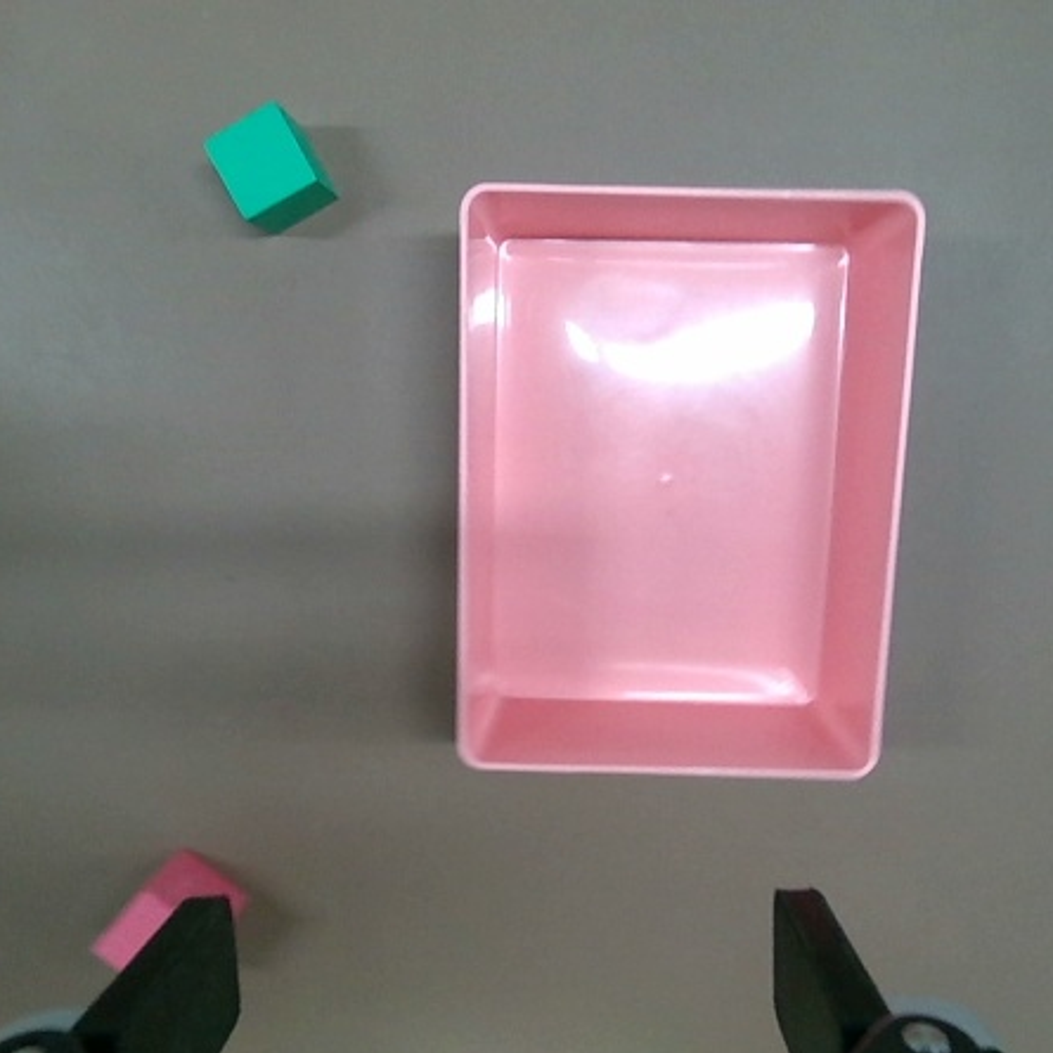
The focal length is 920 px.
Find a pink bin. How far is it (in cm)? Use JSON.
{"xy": [881, 476], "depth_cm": 51.9}
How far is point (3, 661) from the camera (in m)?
0.630
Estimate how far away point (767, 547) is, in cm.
60.2
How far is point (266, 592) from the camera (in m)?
0.616
